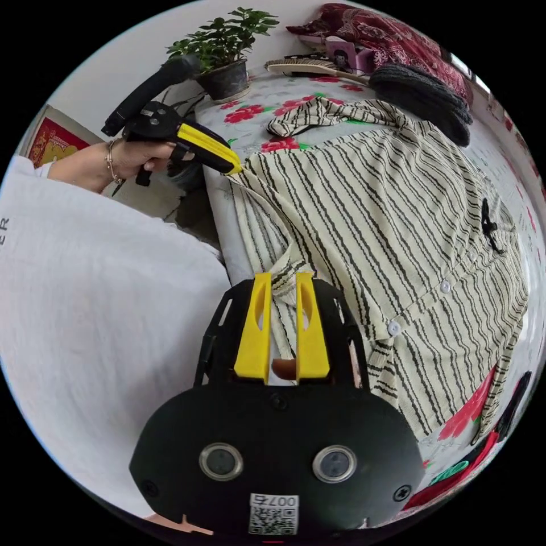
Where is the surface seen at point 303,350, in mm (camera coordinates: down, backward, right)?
(32, -65, 13)

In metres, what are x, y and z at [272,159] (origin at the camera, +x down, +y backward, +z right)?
(-0.190, -0.214, -0.004)

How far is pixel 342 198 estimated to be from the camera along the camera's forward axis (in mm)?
190

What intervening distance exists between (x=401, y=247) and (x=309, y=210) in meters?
0.130

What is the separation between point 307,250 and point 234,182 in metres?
0.155

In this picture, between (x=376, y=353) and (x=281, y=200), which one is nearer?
(x=376, y=353)

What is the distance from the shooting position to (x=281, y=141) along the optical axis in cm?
23.7

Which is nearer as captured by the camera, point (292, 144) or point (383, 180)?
point (383, 180)

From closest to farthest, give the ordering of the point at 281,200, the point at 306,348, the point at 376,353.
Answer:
the point at 306,348
the point at 376,353
the point at 281,200

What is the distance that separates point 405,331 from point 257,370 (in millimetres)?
182

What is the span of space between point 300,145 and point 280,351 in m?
0.328

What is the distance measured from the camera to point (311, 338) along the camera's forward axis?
7.0 cm

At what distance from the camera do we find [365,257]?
0.566ft

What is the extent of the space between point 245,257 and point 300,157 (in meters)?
0.184

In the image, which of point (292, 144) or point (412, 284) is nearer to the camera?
point (412, 284)

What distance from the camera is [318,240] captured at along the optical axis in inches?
6.99

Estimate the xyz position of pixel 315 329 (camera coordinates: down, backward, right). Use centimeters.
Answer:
(2.5, -7.4, 2.0)

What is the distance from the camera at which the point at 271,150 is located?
235mm

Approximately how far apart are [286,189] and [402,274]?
18.9 centimetres

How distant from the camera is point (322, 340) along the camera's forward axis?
0.226ft

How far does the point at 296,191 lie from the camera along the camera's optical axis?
198 mm

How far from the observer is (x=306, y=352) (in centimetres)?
6.5

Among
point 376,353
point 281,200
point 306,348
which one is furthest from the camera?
point 281,200
